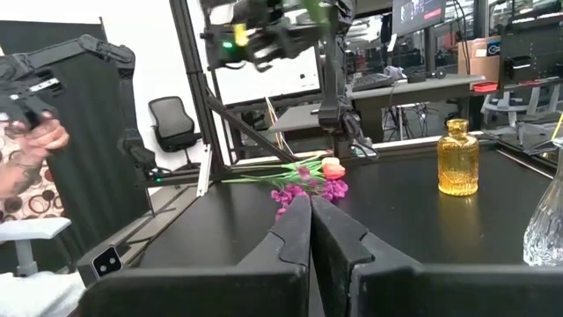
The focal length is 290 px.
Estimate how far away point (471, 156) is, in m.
0.491
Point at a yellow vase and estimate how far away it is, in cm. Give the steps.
Pixel: (458, 144)
Endpoints: (458, 119), (458, 195)
Size in the image = 195 − 119 = 76 px
Real size ≈ 13.5 cm
Depth = focal length × real size / size in the image = 290 × 13.5 / 76 = 51.5 cm
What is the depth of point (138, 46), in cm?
303.8
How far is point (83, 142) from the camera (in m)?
2.170
